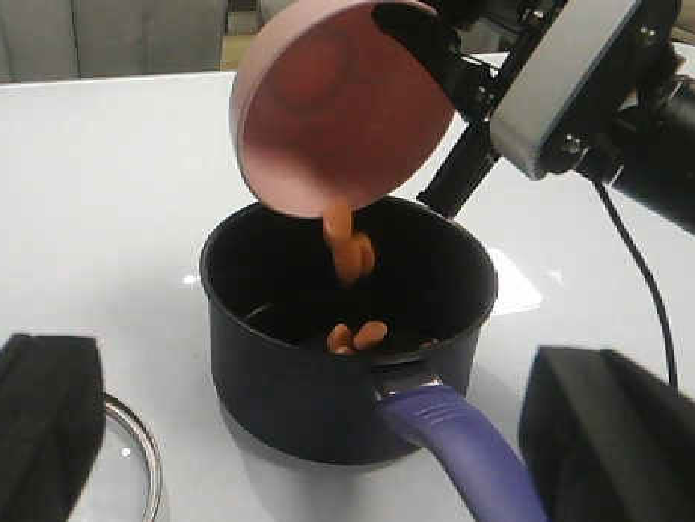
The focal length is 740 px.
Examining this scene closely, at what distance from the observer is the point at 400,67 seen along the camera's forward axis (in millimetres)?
408

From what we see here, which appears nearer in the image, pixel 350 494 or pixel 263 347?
pixel 263 347

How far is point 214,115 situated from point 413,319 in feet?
1.314

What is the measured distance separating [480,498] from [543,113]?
145 millimetres

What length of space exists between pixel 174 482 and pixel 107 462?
3.9cm

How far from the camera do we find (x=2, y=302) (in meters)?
0.507

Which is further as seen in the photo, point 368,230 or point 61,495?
point 368,230

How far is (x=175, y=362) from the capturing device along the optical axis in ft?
1.537

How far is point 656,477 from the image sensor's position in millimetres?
83

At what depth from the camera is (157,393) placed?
17.61 inches

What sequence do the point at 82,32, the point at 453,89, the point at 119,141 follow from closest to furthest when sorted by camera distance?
the point at 453,89, the point at 119,141, the point at 82,32

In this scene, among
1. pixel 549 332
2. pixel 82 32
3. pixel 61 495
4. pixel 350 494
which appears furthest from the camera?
pixel 82 32

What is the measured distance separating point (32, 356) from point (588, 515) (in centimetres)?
7.0

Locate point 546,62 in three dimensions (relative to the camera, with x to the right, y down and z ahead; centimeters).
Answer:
(7.4, -7.4, 27.5)

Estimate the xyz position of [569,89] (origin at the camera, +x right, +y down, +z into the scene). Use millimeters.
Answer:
(79, -61, 265)

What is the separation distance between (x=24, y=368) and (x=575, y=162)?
232 mm

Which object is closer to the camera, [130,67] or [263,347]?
[263,347]

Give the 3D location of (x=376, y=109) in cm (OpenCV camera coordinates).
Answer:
(1.7, -8.8, 42.7)

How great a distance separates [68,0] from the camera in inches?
47.91

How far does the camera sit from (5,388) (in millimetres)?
87

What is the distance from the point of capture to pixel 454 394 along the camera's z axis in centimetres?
35.0

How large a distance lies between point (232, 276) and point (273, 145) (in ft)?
0.329

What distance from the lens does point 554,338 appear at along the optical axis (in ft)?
1.697
